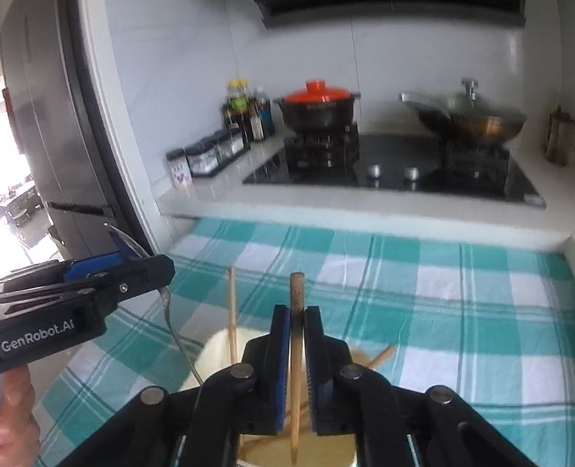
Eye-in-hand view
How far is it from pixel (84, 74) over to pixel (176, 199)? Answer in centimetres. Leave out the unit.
44.7
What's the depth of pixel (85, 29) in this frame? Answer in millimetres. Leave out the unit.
450
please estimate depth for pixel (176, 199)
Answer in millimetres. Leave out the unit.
758
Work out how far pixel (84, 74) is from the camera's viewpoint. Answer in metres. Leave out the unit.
0.530
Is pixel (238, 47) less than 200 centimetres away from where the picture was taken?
yes
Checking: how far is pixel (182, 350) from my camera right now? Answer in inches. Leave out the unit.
16.0
